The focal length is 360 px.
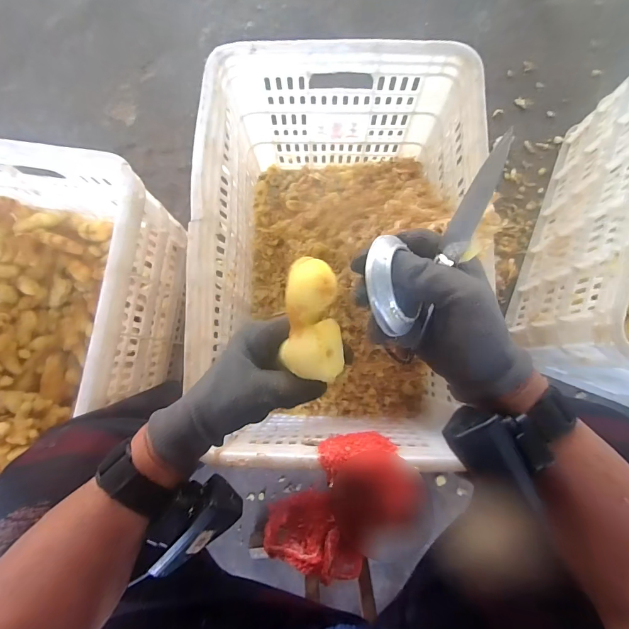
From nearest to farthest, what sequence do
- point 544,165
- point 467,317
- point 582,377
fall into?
point 467,317
point 582,377
point 544,165

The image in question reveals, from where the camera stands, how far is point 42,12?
78.8cm

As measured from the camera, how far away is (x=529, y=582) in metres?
0.293

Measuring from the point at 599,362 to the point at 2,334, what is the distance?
907 mm

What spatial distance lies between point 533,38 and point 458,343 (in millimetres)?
920

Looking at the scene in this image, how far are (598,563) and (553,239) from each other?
0.544m

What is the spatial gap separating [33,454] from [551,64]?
108.8 cm

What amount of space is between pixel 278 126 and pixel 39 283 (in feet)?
1.649

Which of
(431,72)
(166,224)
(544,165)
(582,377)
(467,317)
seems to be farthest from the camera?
(544,165)

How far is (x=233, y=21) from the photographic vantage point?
0.804 m

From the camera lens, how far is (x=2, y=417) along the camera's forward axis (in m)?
0.598

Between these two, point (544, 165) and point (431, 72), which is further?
point (544, 165)

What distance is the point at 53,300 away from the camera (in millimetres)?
668

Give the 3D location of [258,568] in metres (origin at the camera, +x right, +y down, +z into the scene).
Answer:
(-0.101, 0.461, 0.660)

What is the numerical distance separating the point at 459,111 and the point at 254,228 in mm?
391

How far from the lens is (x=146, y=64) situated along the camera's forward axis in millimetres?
785

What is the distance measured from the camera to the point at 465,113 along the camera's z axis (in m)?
0.474

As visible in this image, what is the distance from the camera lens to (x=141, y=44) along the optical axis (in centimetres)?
79.8

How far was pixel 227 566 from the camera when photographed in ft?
2.155

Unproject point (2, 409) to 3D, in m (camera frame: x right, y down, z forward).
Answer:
(-0.508, 0.155, 0.593)

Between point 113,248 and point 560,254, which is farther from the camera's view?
point 560,254

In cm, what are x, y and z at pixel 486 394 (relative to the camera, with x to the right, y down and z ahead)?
(11.7, 5.4, 24.7)

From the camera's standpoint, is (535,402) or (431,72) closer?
(535,402)
